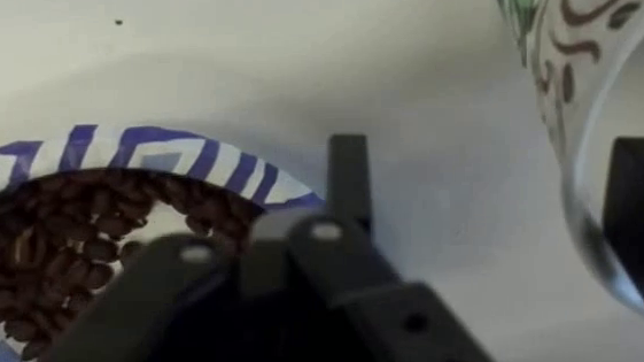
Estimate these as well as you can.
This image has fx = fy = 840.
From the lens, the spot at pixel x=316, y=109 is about 10 in away.
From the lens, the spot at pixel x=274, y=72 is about 10 in away.
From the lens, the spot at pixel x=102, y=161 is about 9 in away.
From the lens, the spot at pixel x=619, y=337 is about 13 in away.
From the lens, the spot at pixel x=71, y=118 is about 10 in away.
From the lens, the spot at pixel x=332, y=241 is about 5 in away.
